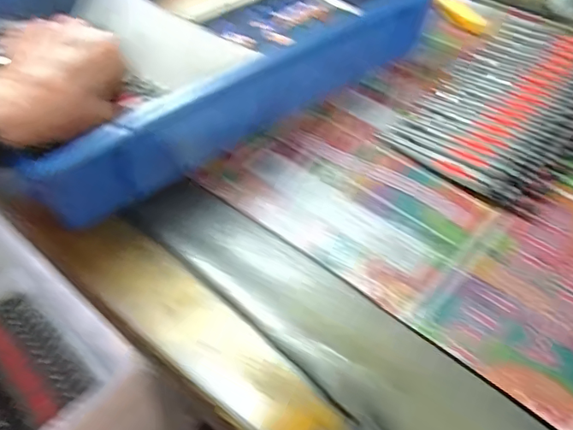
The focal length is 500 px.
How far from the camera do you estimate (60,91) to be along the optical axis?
0.29 meters

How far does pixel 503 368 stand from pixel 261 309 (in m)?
0.15

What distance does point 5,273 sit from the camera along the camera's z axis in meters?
0.64

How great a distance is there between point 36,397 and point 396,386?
1.631ft

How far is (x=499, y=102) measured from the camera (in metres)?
0.45

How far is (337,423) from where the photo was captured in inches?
10.68

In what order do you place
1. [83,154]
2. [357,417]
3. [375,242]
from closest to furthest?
[357,417]
[83,154]
[375,242]

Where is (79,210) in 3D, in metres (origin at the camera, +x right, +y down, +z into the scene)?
(-0.139, -0.002, 0.327)

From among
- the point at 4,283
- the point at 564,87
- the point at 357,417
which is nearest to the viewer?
the point at 357,417

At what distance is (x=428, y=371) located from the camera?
298 millimetres

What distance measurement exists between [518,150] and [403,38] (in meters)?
0.17

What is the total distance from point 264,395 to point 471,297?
0.15 m

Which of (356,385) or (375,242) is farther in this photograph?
(375,242)

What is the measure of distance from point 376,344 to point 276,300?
0.221 ft

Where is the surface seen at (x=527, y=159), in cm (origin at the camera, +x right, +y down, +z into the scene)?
(18.6, -4.2, 41.0)

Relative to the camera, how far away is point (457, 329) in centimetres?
31.6

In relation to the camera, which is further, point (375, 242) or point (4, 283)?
point (4, 283)

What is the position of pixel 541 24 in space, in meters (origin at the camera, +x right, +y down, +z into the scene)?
(0.263, -0.197, 0.553)

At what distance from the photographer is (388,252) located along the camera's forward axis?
0.35 meters

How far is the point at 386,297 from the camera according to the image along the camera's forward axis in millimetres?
329

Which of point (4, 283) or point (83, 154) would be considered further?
point (4, 283)

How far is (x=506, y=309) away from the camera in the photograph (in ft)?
1.07

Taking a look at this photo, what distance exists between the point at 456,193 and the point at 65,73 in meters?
0.28
